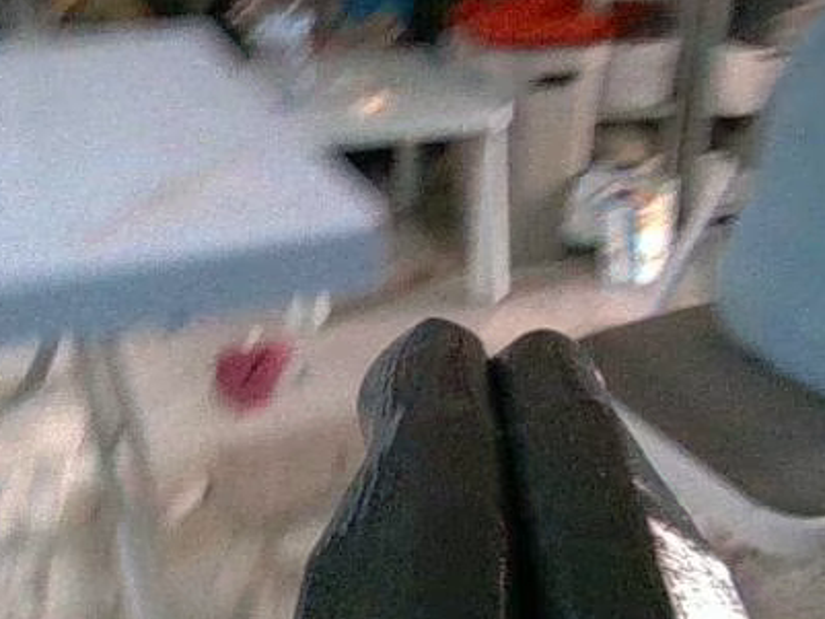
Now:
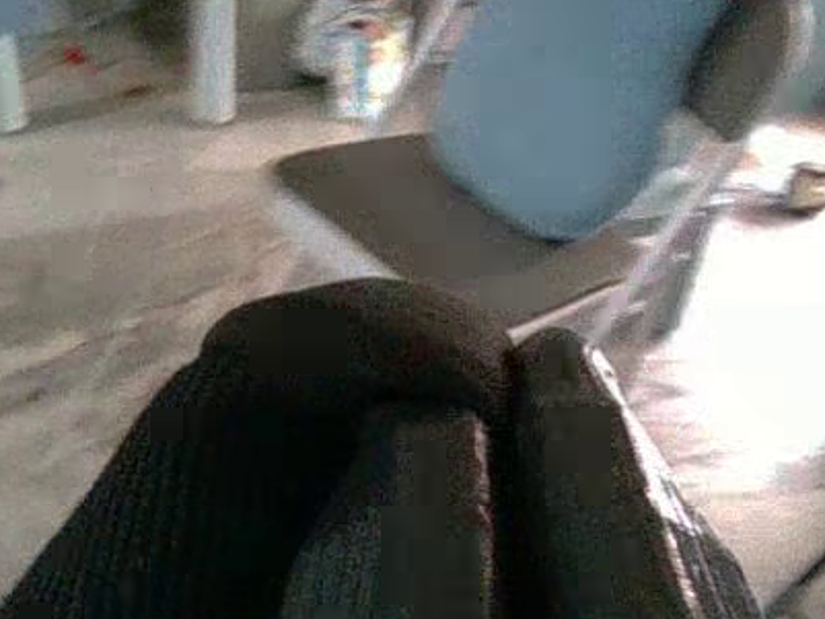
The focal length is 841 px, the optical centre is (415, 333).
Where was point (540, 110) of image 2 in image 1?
out of view
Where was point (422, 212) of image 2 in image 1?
[716, 388]
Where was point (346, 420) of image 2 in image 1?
moved
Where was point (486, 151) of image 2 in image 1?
[779, 319]
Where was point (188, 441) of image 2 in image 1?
on the gripper
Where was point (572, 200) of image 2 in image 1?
out of view
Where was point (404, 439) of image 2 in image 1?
on the gripper
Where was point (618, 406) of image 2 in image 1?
on the gripper
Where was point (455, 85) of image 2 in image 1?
[739, 256]
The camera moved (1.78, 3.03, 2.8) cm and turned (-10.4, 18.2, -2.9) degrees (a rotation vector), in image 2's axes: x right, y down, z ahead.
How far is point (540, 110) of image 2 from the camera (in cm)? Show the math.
In image 1: out of view, so can't triangulate
Estimated depth ≈ 90.2 cm
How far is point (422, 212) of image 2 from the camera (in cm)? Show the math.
In image 1: (716, 388)
Lens distortion: small
With the camera's turn undone = (716, 388) rotated by (10.4, -18.2, 2.9) degrees = (438, 243)
Disparity in y = 243 - 212 = 31 px
Pixels from centre = 243 - 333 = -90 px
Depth = (focal length × move down - pixels from centre × move ahead) / disparity = (841 × 3.03 - (-90) × 2.8) / 31 = (2548.23 - (-252)) / 31 = 2800.23 / 31 = 90.3 cm
